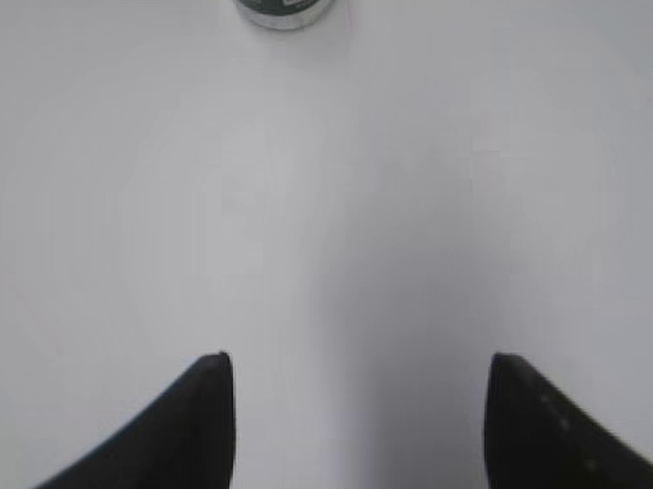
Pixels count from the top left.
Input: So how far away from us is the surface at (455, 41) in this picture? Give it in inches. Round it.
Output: roughly 13 inches
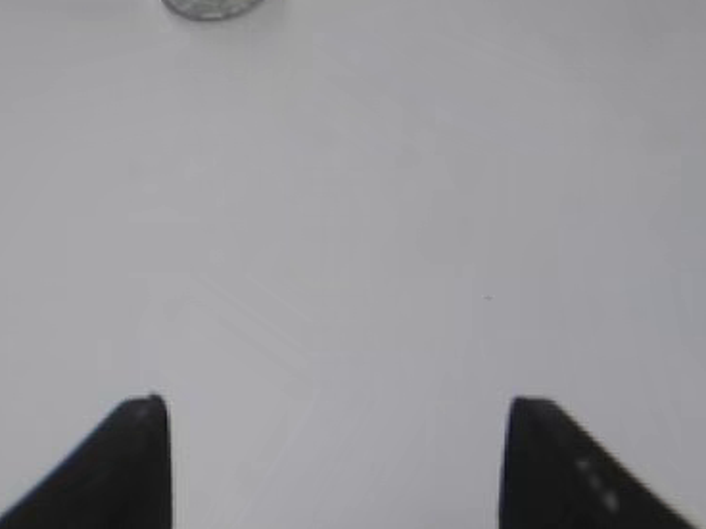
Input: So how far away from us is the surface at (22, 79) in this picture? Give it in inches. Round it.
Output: roughly 17 inches
